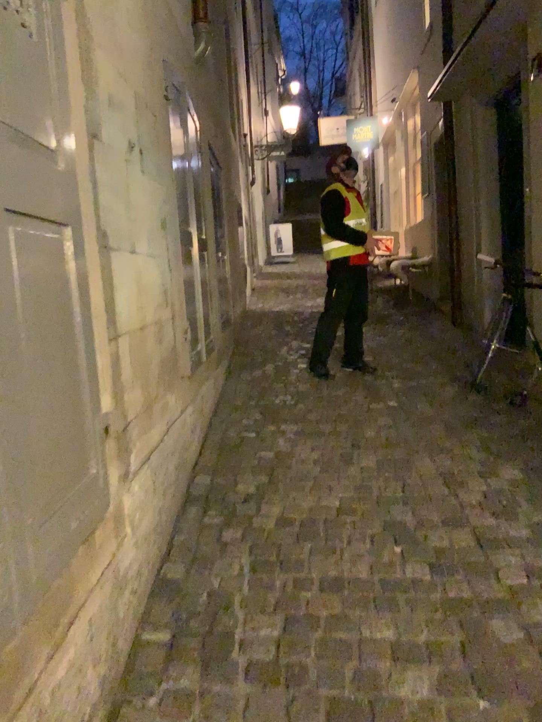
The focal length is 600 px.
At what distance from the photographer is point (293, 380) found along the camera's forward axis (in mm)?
4633

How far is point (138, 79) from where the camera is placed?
237cm

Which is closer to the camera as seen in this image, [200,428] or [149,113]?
[149,113]

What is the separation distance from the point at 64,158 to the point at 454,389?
3311mm

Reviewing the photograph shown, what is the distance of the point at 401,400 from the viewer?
4027mm

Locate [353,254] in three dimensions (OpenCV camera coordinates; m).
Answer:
(0.64, -0.77, 4.66)

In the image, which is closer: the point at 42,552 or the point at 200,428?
the point at 42,552

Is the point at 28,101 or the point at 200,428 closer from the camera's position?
the point at 28,101

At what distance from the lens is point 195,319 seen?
11.5 ft

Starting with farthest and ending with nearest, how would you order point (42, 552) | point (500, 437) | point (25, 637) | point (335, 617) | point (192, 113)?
point (192, 113) > point (500, 437) > point (335, 617) > point (42, 552) > point (25, 637)

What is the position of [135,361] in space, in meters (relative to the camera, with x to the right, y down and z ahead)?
(-0.48, 0.03, 2.15)

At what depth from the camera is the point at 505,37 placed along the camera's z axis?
14.0 ft

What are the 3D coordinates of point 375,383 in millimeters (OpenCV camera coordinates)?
(782, 226, 4449)

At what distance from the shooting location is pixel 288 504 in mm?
2641

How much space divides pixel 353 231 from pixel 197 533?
9.66 feet

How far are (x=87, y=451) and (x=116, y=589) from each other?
0.42 m

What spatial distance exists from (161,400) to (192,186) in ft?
5.33

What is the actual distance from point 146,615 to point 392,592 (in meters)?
0.80

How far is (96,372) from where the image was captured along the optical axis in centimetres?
162

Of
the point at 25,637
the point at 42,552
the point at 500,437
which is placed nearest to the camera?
the point at 25,637

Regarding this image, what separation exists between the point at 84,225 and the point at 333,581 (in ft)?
4.62

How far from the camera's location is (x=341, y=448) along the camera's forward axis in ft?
10.8

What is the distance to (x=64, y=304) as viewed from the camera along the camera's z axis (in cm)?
142
